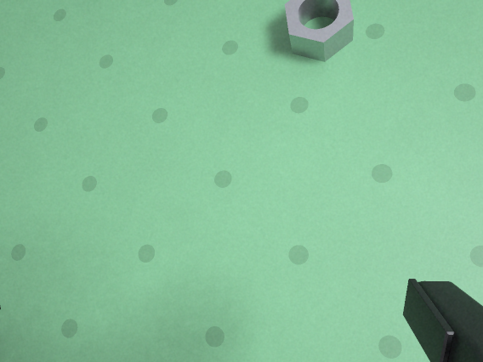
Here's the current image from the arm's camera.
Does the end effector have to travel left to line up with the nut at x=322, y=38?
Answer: no
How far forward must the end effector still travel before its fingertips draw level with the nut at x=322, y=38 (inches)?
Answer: 5.7 inches
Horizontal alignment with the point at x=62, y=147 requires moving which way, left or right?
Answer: left
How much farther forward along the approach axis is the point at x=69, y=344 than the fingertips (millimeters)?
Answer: 96 millimeters
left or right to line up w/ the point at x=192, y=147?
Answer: left
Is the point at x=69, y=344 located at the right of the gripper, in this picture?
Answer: no
